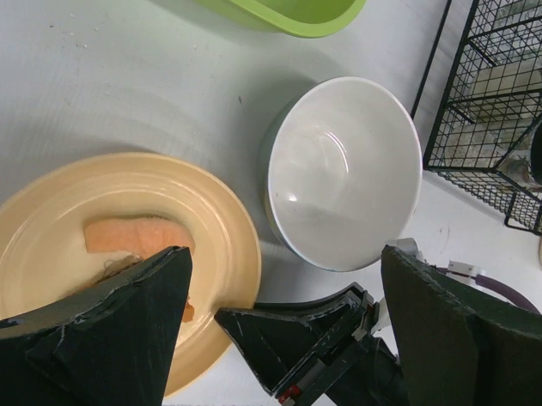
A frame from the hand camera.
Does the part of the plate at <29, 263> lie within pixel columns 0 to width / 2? yes
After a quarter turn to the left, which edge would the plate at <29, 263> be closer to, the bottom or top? bottom
